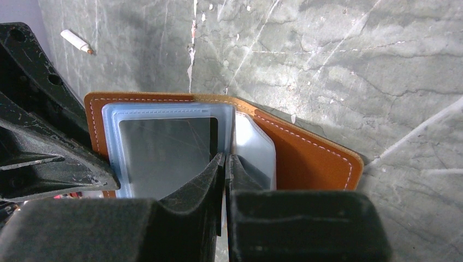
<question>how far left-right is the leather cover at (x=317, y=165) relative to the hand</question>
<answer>right 4.3cm</answer>
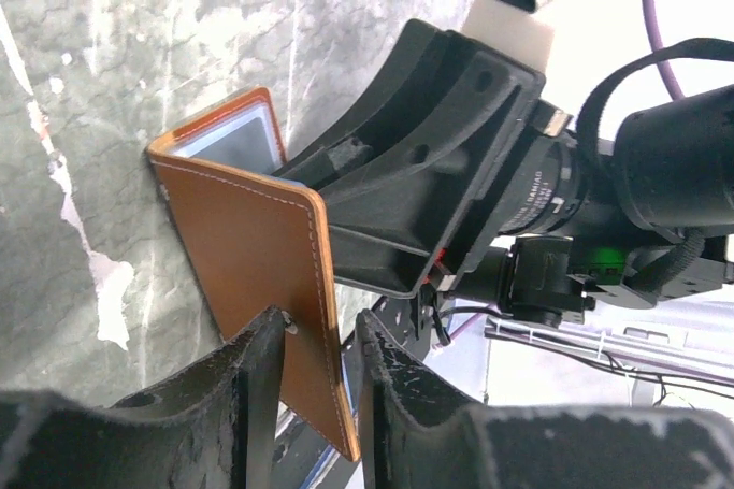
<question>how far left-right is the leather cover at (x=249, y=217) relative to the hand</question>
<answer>left 2.2cm</answer>
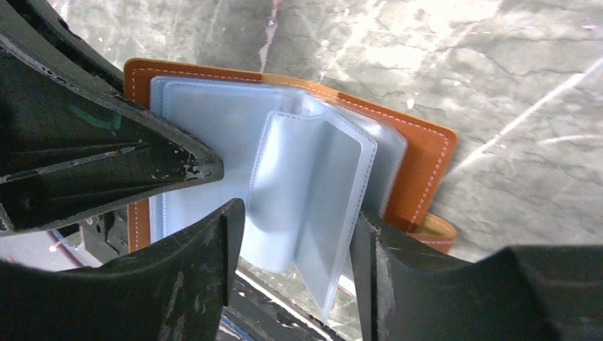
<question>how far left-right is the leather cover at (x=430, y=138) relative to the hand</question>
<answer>right 6.2cm</answer>
